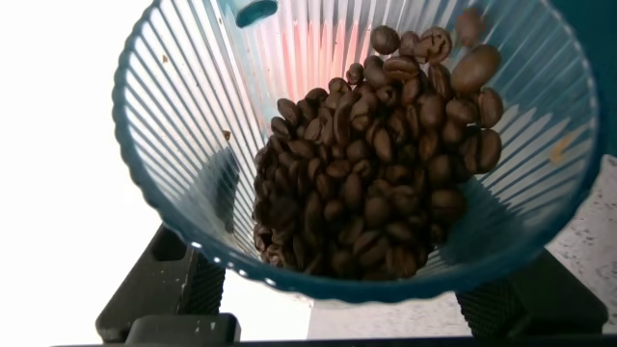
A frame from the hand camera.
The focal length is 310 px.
How far is pixel column 154, row 330 to pixel column 575, row 240?
(A) 22.3 cm
(B) 12.0 cm
(A) 22.3 cm
Tell me the depth offset from pixel column 571, row 311 to pixel column 589, row 285.
(A) 1.5 cm
(B) 3.0 cm
(C) 11.0 cm
(D) 5.7 cm
(C) 11.0 cm
What's the camera depth reading for pixel column 112, row 329?
(A) 28.0 cm
(B) 13.6 cm
(C) 6.6 cm
(C) 6.6 cm
How much distance separates the camera from pixel column 567, row 253?
(A) 18.5 cm
(B) 30.3 cm
(C) 6.9 cm
(D) 11.3 cm
(A) 18.5 cm
I want to know how far pixel column 567, row 253 is from pixel column 112, row 329.
(A) 23.3 cm
(B) 11.2 cm
(A) 23.3 cm
How far is pixel column 575, row 240 from me, looking through this camera?
(A) 31.3 cm
(B) 18.0 cm
(C) 10.4 cm
(B) 18.0 cm
Pixel column 571, row 311 to pixel column 569, row 297, how far, in centimeters?
0.4 cm
Could you estimate how far pixel column 154, row 330 is from the camera?
(A) 10.1 cm
(B) 6.3 cm
(B) 6.3 cm
